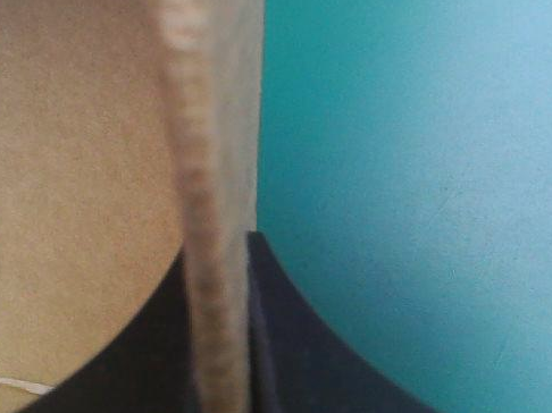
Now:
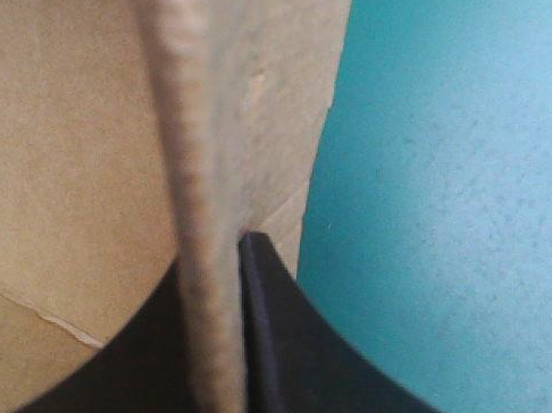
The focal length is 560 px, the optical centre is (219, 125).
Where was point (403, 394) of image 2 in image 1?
on the gripper
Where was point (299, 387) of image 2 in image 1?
on the gripper
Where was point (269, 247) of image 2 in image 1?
on the gripper
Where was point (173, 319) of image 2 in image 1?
on the gripper
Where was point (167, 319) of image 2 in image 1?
on the gripper
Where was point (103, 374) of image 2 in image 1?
on the gripper
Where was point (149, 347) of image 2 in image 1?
on the gripper
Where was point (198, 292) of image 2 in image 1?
on the gripper
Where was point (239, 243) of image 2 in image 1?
on the gripper
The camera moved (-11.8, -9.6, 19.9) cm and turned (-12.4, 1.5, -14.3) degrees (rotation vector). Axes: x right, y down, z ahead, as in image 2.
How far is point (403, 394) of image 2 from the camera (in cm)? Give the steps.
In image 1: it moves with the camera, so can't triangulate
Depth ≈ 6.6 cm
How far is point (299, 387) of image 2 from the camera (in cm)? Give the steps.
In image 1: it moves with the camera, so can't triangulate
Depth ≈ 6.6 cm
